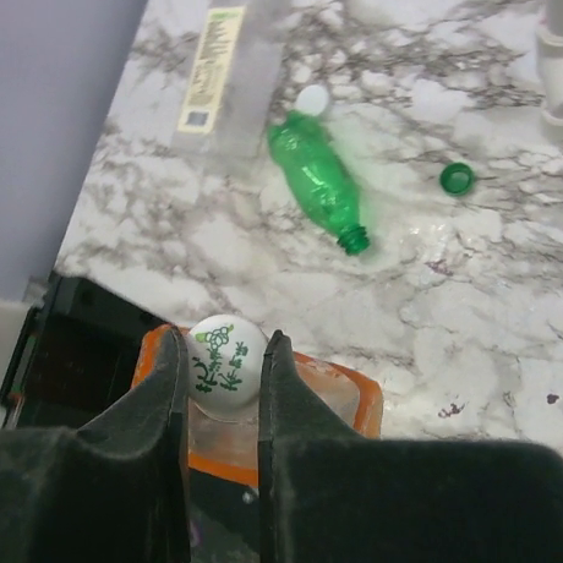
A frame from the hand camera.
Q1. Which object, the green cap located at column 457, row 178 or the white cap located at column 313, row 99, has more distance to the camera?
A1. The white cap.

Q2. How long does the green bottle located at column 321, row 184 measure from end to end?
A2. 15.6 centimetres.

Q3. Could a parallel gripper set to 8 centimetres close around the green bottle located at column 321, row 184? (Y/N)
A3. Y.

